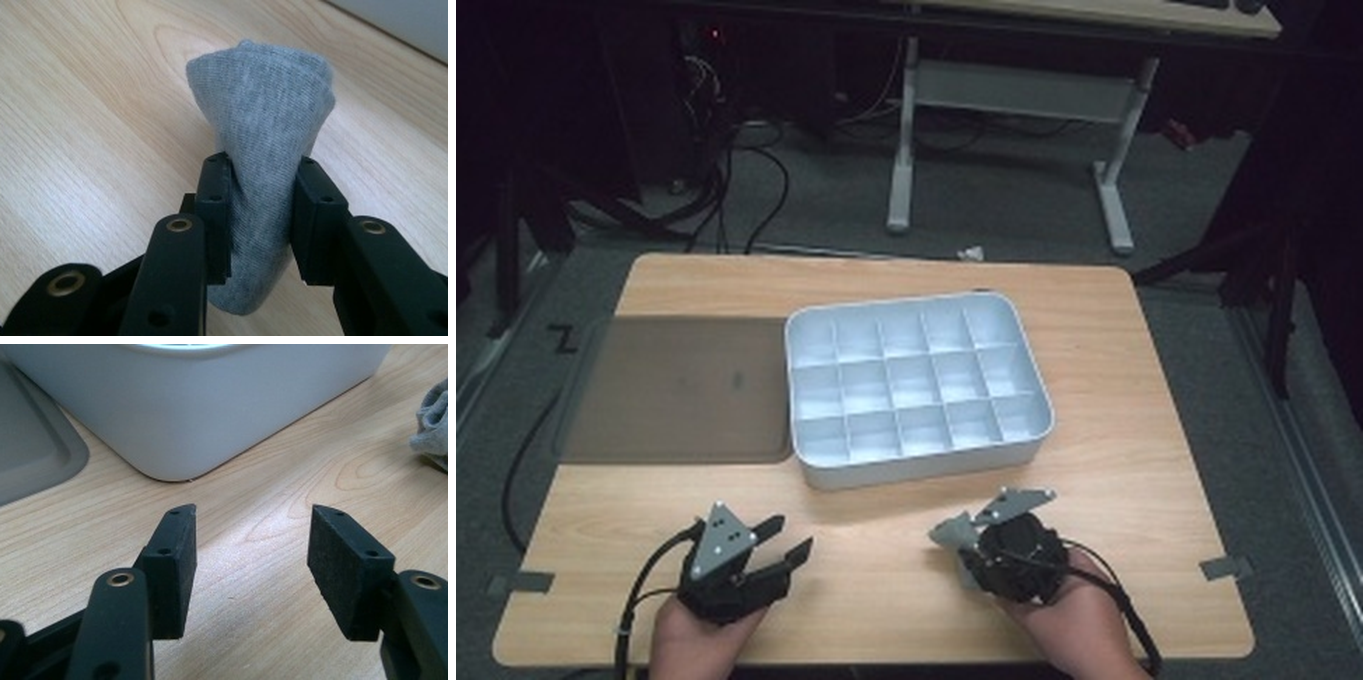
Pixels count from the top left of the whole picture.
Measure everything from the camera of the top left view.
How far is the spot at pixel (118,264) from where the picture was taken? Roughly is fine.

5 inches

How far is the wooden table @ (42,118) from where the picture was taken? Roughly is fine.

6 inches

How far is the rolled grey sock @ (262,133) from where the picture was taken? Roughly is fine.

3 inches

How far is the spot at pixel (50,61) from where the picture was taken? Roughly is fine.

6 inches

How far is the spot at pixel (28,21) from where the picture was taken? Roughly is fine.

6 inches

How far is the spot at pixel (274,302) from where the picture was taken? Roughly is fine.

5 inches

